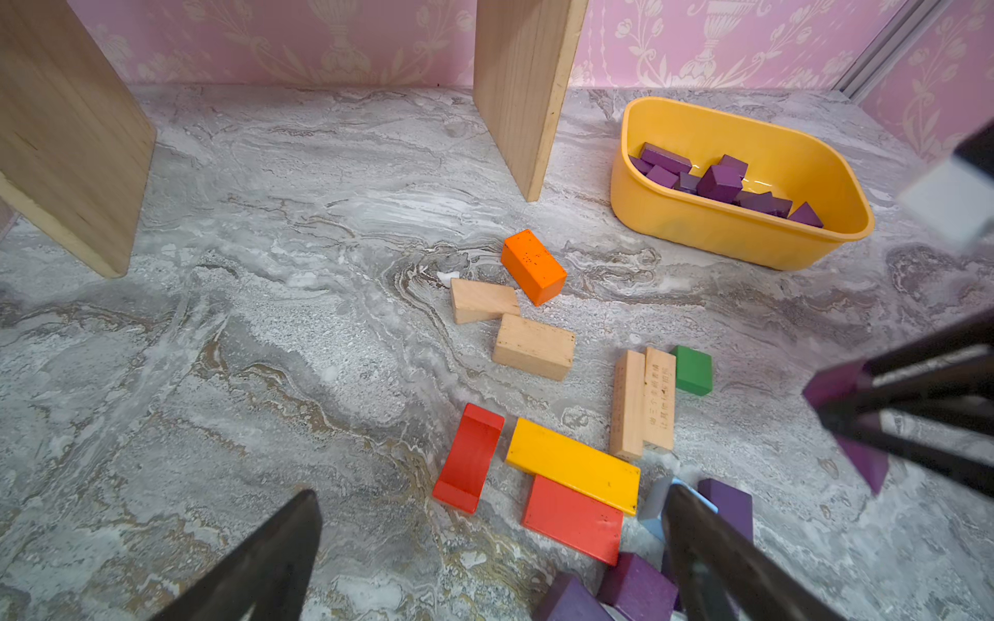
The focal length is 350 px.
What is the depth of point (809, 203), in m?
0.40
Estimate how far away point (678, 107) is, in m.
0.41
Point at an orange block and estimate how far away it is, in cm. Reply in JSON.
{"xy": [536, 270], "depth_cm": 30.6}
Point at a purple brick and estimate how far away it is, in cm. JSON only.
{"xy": [637, 589], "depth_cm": 19.5}
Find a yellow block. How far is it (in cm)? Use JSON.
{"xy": [543, 454], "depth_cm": 24.0}
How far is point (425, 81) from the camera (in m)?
0.52
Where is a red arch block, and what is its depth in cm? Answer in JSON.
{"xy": [457, 490], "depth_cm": 21.2}
